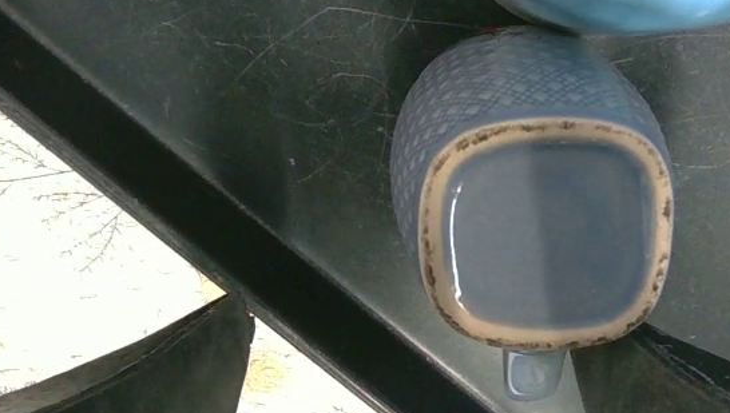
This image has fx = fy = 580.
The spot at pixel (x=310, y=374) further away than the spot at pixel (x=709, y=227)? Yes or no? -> Yes
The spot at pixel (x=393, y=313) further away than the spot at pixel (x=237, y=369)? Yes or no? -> Yes
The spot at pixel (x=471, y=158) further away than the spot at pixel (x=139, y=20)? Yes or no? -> No
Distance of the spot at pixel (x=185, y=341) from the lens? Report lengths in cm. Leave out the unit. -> 10.9
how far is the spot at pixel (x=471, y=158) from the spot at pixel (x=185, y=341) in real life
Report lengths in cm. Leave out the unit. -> 6.3
